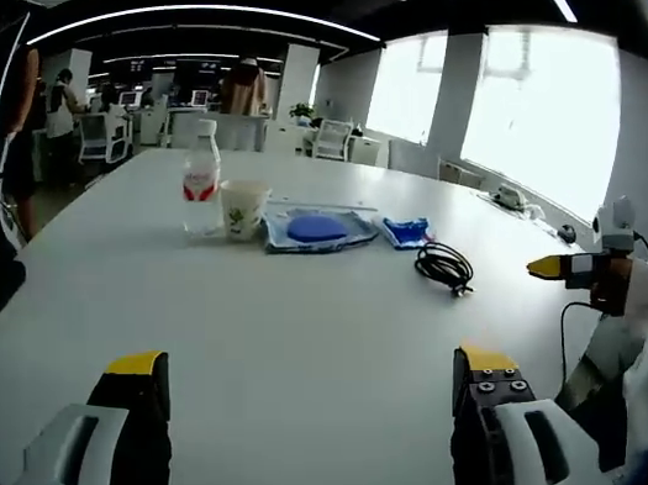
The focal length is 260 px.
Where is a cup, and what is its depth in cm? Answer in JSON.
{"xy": [245, 198], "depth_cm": 35.6}
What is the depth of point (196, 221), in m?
0.36
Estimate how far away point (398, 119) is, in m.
3.58
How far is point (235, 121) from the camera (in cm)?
109.6
